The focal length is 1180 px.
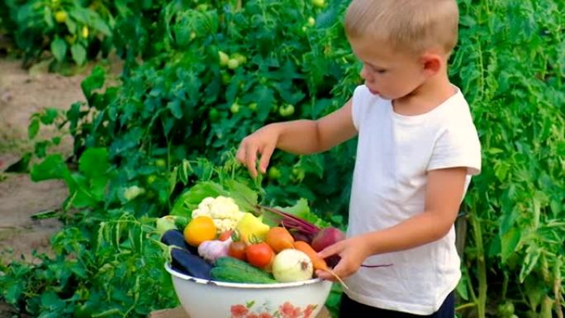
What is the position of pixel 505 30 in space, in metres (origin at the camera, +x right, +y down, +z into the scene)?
(0.72, -0.41, 3.80)

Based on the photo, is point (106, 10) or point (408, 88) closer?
point (408, 88)

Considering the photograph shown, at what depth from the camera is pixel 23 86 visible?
6965 mm

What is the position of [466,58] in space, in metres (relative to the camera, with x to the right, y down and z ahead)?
(0.59, -0.32, 3.80)

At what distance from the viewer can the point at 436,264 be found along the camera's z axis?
2.71 meters

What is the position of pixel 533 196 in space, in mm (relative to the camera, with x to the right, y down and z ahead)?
(792, 120, 3738)

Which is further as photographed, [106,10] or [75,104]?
[106,10]

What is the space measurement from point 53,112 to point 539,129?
2437mm

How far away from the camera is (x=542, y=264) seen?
379cm

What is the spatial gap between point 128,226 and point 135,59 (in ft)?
10.8

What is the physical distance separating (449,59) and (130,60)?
6.65 feet

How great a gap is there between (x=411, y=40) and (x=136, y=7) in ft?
12.8

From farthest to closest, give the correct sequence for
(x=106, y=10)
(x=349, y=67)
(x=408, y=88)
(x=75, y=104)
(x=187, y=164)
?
(x=106, y=10) > (x=75, y=104) > (x=349, y=67) > (x=187, y=164) > (x=408, y=88)

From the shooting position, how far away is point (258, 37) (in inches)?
172

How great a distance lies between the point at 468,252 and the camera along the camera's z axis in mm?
4000

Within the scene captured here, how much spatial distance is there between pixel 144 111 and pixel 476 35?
1.52m

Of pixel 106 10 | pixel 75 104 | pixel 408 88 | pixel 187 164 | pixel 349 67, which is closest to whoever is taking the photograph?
pixel 408 88

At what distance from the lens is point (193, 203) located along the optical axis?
9.95ft

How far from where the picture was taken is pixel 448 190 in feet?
8.25

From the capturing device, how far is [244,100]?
4.30 meters

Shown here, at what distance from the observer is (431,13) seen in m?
2.45

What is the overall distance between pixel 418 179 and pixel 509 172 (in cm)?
123

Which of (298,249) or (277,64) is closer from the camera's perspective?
(298,249)
